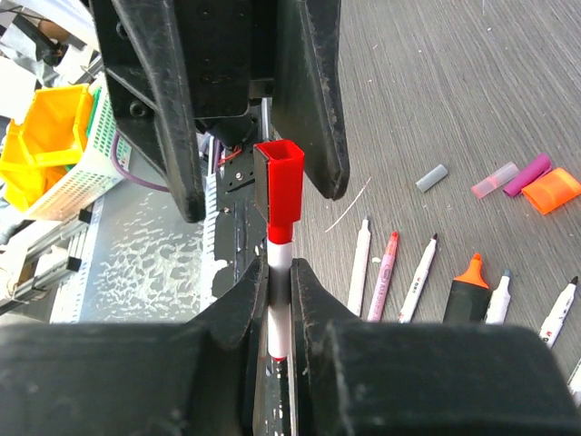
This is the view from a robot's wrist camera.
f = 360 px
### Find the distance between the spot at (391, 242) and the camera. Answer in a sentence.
Along the camera's viewing axis, the spot at (391, 242) is 34.8 centimeters out.

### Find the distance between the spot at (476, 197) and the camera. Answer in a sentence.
Along the camera's viewing axis, the spot at (476, 197) is 32.3 centimeters out.

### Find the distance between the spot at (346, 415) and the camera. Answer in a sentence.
Along the camera's viewing axis, the spot at (346, 415) is 3.1 centimeters out.

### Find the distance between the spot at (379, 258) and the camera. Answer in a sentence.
Along the camera's viewing axis, the spot at (379, 258) is 35.8 centimeters out.

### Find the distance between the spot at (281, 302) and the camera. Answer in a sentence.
Along the camera's viewing axis, the spot at (281, 302) is 13.0 centimeters out.

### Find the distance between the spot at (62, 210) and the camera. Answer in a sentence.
Along the camera's viewing axis, the spot at (62, 210) is 81.6 centimeters out.

